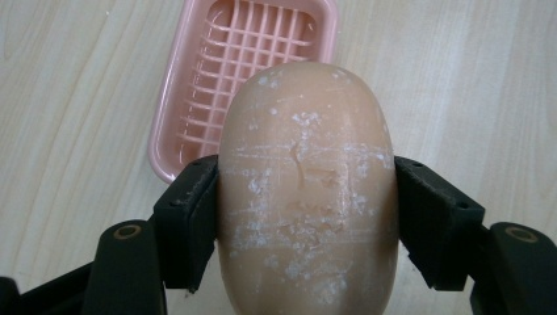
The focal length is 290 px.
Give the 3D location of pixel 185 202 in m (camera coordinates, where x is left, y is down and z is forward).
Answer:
(0.022, 0.011, 0.067)

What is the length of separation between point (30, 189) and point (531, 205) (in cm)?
31.1

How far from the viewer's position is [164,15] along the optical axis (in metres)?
0.19

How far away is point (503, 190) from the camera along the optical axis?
0.17 m

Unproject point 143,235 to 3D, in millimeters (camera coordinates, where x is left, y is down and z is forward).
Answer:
(31, 18, 64)

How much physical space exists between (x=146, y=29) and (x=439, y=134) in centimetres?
20.1

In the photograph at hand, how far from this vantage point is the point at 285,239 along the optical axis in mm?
72

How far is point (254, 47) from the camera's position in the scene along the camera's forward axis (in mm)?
173

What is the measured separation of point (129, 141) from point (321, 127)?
147 millimetres

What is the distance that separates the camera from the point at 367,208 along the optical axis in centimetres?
7.6

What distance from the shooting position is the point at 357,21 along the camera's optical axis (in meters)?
0.18

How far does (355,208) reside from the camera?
0.244 ft

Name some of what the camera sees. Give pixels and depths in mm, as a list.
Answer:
- pink soap dish (197,92): 166 mm
- light wood counter (59,131): 181 mm

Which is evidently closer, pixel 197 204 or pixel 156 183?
pixel 197 204

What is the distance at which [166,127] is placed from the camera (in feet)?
0.50

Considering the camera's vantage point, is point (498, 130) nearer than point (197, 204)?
No

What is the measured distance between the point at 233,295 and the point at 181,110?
110 millimetres

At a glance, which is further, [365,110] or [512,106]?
[512,106]
